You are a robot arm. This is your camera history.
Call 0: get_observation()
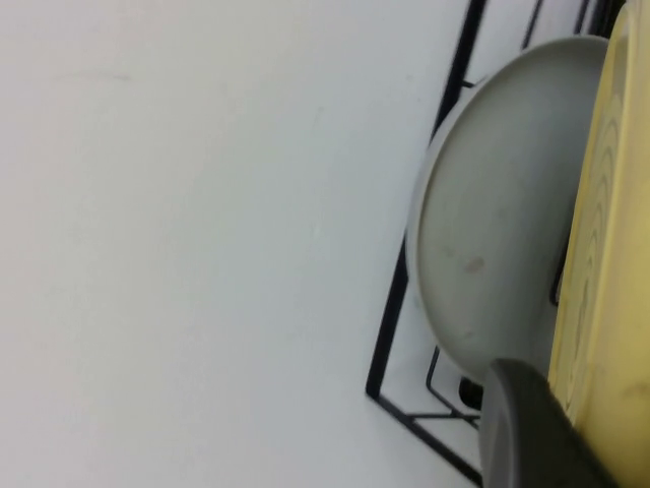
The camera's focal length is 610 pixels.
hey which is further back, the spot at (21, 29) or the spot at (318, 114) the spot at (318, 114)
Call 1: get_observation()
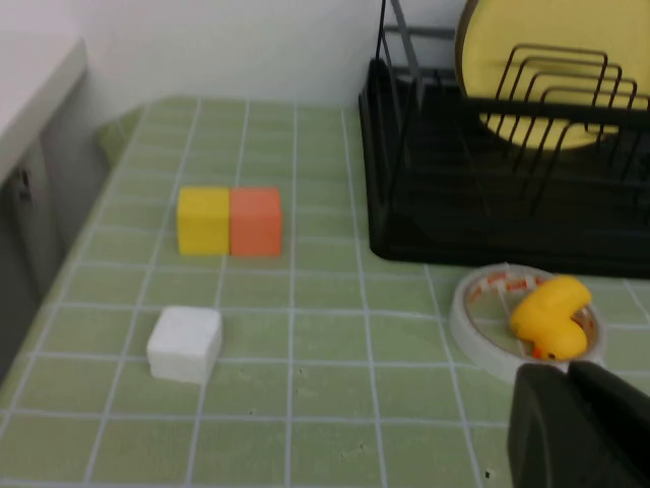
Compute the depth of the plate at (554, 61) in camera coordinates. roughly 22 inches
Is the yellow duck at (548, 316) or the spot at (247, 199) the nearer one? the yellow duck at (548, 316)
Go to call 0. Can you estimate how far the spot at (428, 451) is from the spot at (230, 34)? roughly 12 inches
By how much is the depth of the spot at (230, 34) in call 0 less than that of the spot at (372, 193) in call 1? 7 inches
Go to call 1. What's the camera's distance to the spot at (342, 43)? roughly 25 inches
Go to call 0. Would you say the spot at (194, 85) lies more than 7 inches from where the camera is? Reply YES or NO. YES
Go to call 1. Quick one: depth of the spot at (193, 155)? roughly 22 inches
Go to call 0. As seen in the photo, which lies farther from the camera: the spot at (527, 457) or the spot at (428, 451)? the spot at (428, 451)
